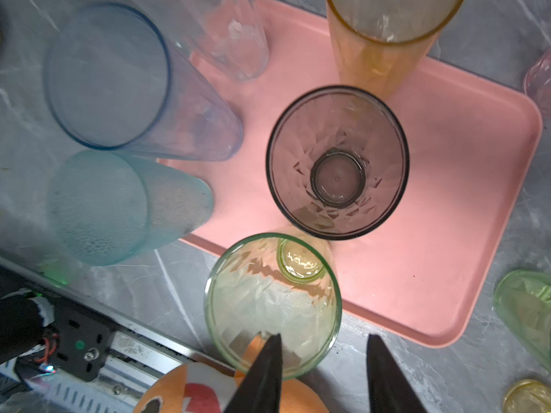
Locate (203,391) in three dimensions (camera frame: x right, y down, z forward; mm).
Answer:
(-68, 170, 263)

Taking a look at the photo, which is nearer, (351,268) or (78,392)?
(351,268)

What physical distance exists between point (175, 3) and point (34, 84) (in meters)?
0.299

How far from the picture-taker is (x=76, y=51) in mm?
175

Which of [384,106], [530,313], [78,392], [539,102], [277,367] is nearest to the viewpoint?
[277,367]

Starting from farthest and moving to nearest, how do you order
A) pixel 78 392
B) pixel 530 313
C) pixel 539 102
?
pixel 78 392, pixel 539 102, pixel 530 313

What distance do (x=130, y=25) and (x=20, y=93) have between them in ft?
0.982

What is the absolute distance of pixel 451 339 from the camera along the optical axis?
0.805 feet

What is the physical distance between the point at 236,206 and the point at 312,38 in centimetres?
19.7

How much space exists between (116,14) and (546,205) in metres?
0.402

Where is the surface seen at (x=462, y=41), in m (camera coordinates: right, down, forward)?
(0.201, -0.167, 0.242)

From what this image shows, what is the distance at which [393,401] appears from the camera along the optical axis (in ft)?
0.198

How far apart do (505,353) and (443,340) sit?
0.237ft

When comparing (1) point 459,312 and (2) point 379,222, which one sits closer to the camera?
(2) point 379,222

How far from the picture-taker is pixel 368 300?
0.898 feet

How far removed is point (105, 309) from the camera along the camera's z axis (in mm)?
350

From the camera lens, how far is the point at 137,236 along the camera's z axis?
0.650 feet

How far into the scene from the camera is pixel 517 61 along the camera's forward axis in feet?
0.752

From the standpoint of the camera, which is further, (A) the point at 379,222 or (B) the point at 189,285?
(B) the point at 189,285

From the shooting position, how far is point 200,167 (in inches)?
12.42

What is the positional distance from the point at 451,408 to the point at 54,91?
0.439 meters

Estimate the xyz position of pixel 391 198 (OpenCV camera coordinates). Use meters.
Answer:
(0.069, -0.004, 0.140)

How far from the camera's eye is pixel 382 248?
0.267 meters
